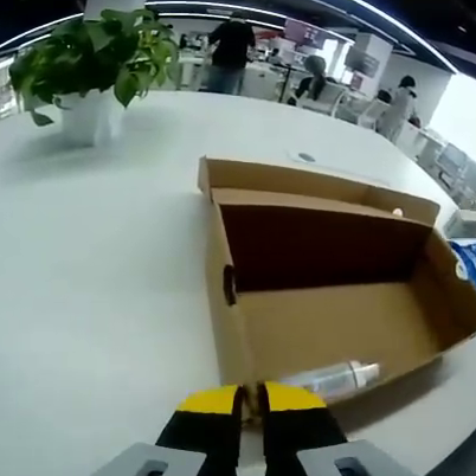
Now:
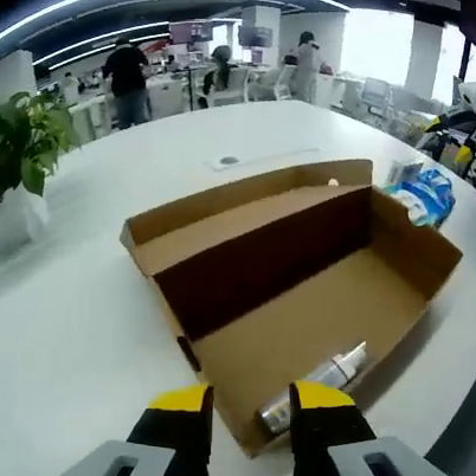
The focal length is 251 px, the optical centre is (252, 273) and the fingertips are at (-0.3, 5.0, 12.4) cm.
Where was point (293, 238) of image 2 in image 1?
[351, 239]
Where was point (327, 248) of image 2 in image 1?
[373, 266]
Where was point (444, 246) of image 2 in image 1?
out of view
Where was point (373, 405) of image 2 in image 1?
[364, 428]
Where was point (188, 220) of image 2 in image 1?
[259, 187]
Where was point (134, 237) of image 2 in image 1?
[209, 175]
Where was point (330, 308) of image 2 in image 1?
[359, 320]
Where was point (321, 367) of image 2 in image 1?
[339, 366]
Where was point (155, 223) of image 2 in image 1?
[230, 173]
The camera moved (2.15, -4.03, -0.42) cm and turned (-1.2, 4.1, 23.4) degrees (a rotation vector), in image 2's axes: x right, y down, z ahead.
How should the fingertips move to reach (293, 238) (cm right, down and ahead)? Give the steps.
Match in image 1: (351, 239)
Lens distortion: too large to triangulate
Depth by eye ~ 26.4 cm
Right of the camera = (x - centre x) * depth / focal length = (293 - 252) * 26.4 / 251 = 4.3 cm
Down from the camera = (y - centre y) * depth / focal length = (238 - 273) * 26.4 / 251 = -3.7 cm
From the fingertips = (right, down, depth) - fingertips = (4.3, -3.7, 26.4) - (-0.3, 5.0, 12.4) = (4.6, -8.7, 14.0) cm
Would closing now pinch that exact spot? no
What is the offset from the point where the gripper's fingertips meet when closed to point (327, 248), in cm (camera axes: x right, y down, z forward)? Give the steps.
Match in image 1: (373, 266)
Lens distortion: too large to triangulate
Depth by eye ~ 31.2 cm
Right of the camera ~ 9.7 cm
Down from the camera ~ -3.3 cm
From the fingertips = (right, down, depth) - fingertips = (9.7, -3.3, 31.2) - (-0.3, 5.0, 12.4) = (10.0, -8.3, 18.8) cm
Would closing now pinch that exact spot? no
